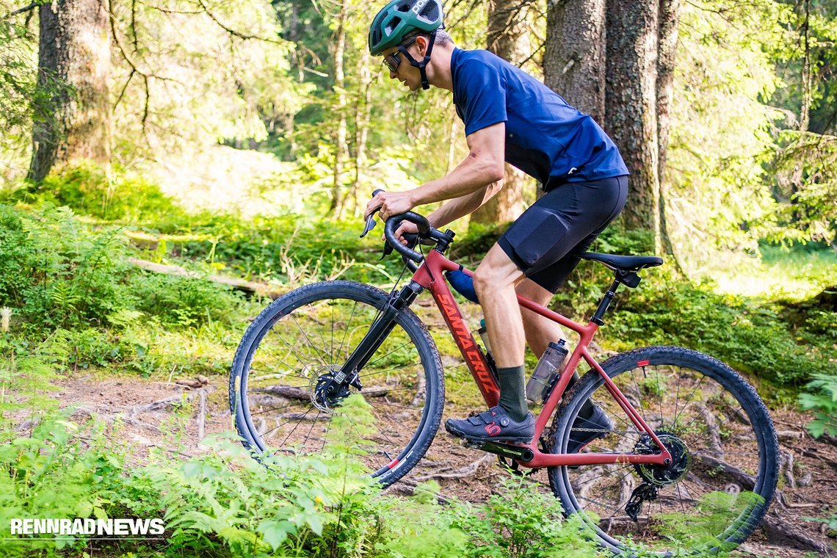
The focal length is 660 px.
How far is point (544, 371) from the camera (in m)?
3.34
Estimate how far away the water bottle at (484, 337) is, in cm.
344.9
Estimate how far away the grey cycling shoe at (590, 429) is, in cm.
338.1
